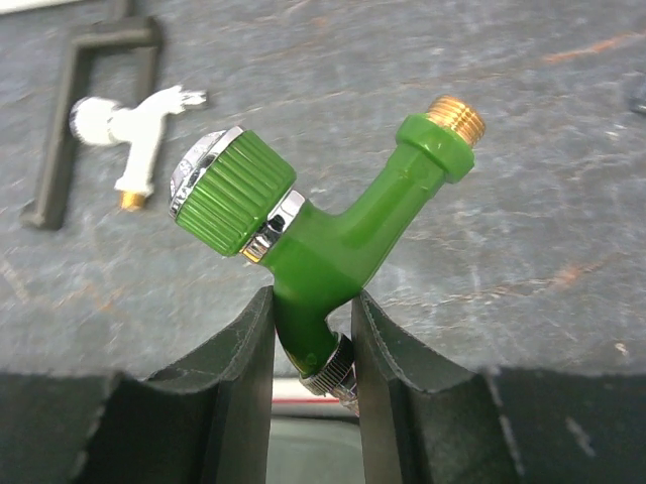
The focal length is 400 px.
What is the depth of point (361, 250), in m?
0.129
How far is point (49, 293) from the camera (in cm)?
34.1
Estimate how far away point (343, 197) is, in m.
0.311
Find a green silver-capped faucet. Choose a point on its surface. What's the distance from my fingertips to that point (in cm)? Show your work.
Where the fingertips would meet: at (316, 298), depth ≈ 14.9 cm
Green silver-capped faucet: at (234, 197), depth ≈ 11.7 cm
Forward = object depth - fingertip depth = 11.7 - 14.9 = -3.2 cm
Right of the fingertips ≈ -2.4 cm
Down from the fingertips ≈ -3.4 cm
Distance = sqrt(forward^2 + right^2 + down^2) = sqrt((-3.2)^2 + (-2.4)^2 + (-3.4)^2) = 5.2 cm
